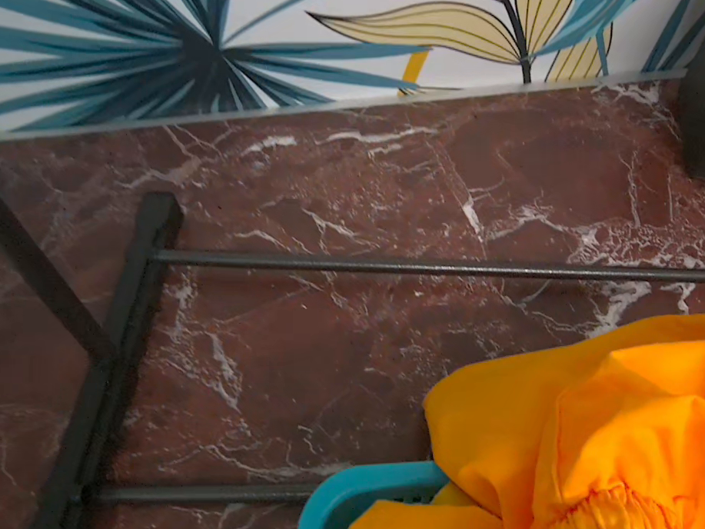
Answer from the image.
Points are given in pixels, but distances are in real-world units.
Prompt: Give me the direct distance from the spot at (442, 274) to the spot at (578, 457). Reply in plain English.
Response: Estimated: 28.5 cm.

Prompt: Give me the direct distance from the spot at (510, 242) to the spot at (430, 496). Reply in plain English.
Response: Estimated: 28.2 cm.

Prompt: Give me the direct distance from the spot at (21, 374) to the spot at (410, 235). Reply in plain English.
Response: Estimated: 33.0 cm.

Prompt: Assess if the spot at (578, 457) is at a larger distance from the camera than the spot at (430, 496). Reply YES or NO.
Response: NO

